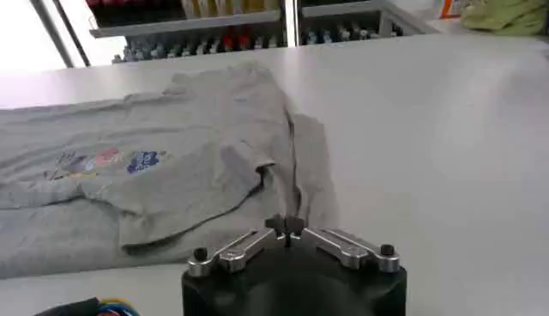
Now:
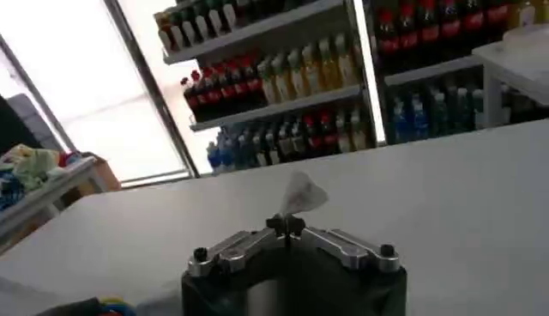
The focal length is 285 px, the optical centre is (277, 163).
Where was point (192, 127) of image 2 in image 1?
[93, 32]
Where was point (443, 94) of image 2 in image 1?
[349, 32]
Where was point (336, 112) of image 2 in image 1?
[255, 38]
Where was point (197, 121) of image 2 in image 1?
[100, 26]
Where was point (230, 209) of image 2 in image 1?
[160, 83]
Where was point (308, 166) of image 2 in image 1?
[234, 56]
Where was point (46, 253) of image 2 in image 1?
out of view
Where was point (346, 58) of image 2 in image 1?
out of view
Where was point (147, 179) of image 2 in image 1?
hidden
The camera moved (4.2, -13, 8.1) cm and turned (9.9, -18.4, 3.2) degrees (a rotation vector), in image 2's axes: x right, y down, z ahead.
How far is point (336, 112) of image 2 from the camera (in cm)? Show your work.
In image 1: (255, 38)
Lens distortion: small
With the camera's turn undone = (255, 38) rotated by (-9.9, 18.4, -3.2) degrees = (341, 90)
Parallax in y = 90 - 112 = -22 px
Pixels from centre = 90 - 163 = -73 px
Depth = (focal length * move down - pixels from centre * move ahead) / parallax = (285 * (-13) - (-73) * 8.1) / (-22) = (-3705 - (-591.3)) / (-22) = -3113.7 / (-22) = 141.5 cm
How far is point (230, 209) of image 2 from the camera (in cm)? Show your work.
In image 1: (160, 83)
Lens distortion: small
With the camera's turn undone = (160, 83) rotated by (-9.9, 18.4, -3.2) degrees = (257, 142)
Parallax in y = 142 - 209 = -67 px
Pixels from centre = 142 - 163 = -21 px
Depth = (focal length * move down - pixels from centre * move ahead) / parallax = (285 * (-13) - (-21) * 8.1) / (-67) = (-3705 - (-170.1)) / (-67) = -3534.9 / (-67) = 52.8 cm
